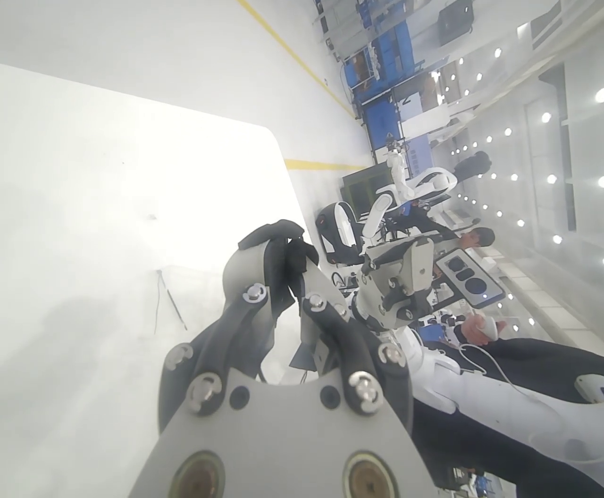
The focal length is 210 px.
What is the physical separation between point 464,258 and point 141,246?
421 millimetres

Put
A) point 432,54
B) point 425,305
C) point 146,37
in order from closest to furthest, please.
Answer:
point 425,305 → point 146,37 → point 432,54

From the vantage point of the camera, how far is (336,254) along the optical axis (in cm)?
236.1

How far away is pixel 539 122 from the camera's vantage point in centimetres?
508.8

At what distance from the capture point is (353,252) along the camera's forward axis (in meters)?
2.260

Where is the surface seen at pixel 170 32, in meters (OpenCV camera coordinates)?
(-0.695, -1.239, 1.214)

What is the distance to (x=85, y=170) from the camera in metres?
0.261

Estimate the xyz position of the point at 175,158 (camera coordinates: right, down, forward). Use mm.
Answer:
(-201, -156, 367)

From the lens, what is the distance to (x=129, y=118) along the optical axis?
1.031 feet

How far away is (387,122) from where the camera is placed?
5.930 m

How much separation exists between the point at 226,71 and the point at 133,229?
1838 millimetres

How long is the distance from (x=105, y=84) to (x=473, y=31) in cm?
729.5

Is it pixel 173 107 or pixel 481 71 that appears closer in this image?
pixel 173 107

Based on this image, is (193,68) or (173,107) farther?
(193,68)

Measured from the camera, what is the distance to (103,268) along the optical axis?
256 mm

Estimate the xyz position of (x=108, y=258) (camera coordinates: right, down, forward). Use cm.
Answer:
(-22.7, 1.4, 26.2)

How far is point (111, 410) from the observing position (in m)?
0.237

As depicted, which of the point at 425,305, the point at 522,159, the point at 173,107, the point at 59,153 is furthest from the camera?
the point at 522,159

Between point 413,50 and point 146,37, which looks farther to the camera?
point 413,50

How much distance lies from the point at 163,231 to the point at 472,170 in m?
2.222

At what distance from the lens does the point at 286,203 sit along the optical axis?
65.2 centimetres

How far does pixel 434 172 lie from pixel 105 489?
232.0 cm

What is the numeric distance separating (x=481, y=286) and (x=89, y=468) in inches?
18.07
